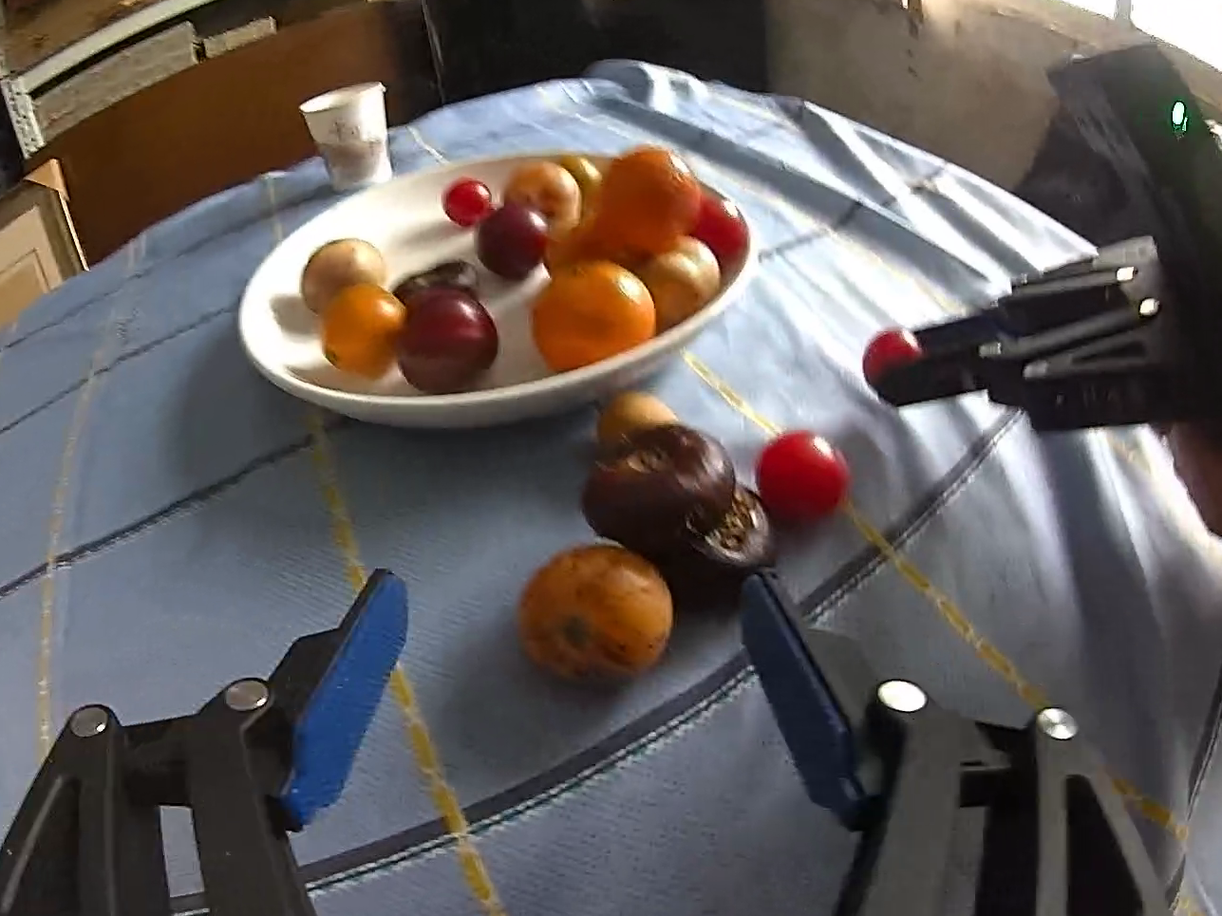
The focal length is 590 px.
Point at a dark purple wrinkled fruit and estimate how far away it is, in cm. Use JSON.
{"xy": [662, 486], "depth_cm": 15.0}
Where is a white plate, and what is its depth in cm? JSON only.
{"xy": [398, 216], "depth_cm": 34.7}
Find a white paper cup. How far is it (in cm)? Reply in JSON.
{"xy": [345, 121], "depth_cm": 40.4}
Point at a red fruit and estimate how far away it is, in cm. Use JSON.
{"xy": [799, 473], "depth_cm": 17.6}
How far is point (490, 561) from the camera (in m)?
0.19
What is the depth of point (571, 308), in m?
0.20
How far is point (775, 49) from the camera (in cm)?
140.7
